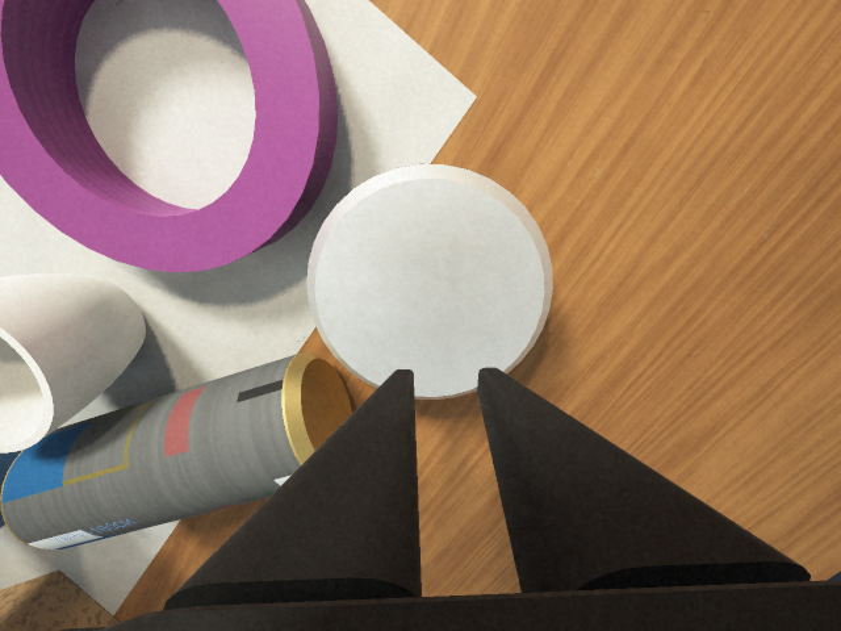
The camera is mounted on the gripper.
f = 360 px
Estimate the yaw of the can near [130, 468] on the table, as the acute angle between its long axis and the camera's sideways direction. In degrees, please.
19 degrees.
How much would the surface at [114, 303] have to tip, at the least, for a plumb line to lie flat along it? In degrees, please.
15 degrees.
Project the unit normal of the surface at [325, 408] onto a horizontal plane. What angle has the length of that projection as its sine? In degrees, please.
90 degrees.
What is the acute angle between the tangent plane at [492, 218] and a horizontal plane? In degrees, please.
0 degrees.
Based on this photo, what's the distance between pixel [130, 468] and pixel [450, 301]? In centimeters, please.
13 cm.
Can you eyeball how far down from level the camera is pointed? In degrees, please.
69 degrees.
